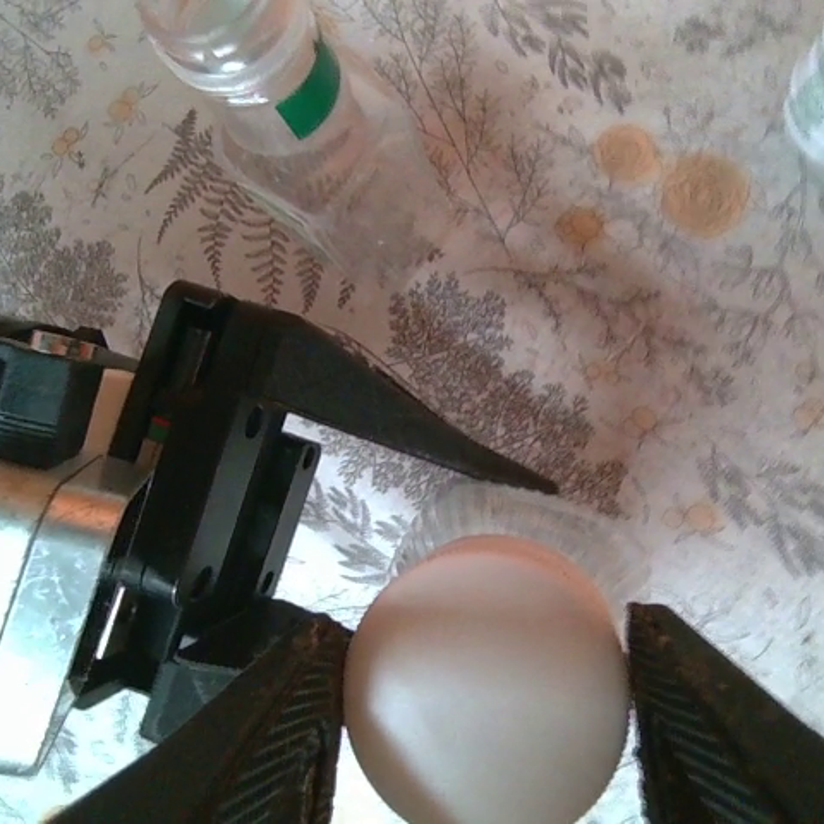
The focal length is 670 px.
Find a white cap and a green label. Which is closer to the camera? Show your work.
White cap: at (488, 689), depth: about 8.7 cm
Green label: at (290, 121), depth: about 19.1 cm
Compare the depths: 8.7 < 19.1
Answer: white cap
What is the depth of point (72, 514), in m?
0.090
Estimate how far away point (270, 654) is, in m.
0.077
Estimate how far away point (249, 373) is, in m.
0.151
